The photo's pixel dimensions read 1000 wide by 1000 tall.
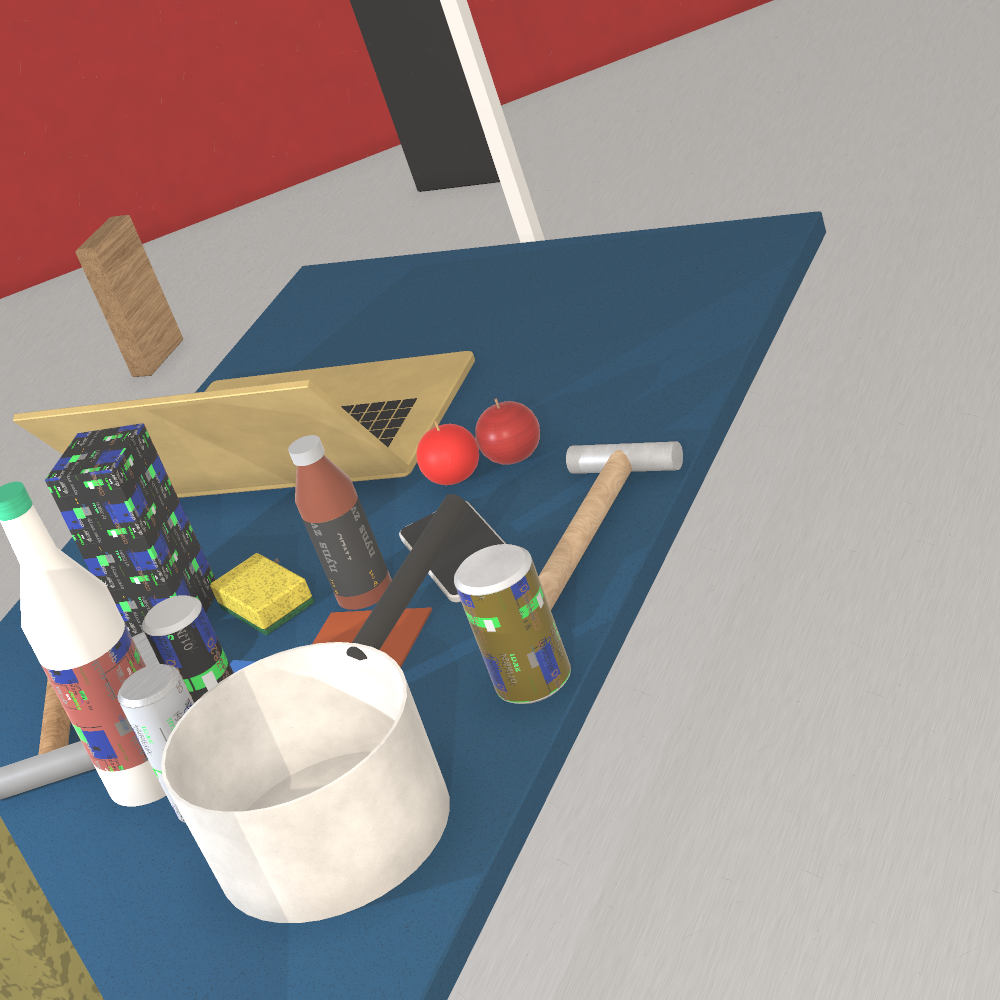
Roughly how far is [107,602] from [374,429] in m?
0.541

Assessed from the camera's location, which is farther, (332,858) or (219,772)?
(219,772)

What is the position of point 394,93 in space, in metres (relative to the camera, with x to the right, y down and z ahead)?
(-0.249, -0.958, 4.918)

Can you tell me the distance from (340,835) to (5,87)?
3.909 meters

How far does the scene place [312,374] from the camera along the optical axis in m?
2.337

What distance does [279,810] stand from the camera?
1.517 metres

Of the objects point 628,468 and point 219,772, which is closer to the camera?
point 219,772

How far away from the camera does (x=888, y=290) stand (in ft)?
12.960

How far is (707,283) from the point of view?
225.6cm

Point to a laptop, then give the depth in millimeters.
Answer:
(276, 415), 1992 millimeters

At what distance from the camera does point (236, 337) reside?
15.351 feet

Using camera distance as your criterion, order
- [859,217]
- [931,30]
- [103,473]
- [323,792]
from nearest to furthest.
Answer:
[323,792] < [103,473] < [859,217] < [931,30]

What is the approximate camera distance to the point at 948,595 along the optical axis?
3118 mm

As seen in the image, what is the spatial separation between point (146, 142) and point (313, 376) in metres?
3.062

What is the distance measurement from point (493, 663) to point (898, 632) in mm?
1497

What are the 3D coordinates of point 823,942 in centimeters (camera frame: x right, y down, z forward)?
(40.5, 55.4, 261.0)

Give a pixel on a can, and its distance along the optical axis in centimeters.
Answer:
(512, 623), 167.7 centimeters

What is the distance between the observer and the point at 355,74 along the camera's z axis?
5.262 metres

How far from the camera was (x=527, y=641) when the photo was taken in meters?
1.688
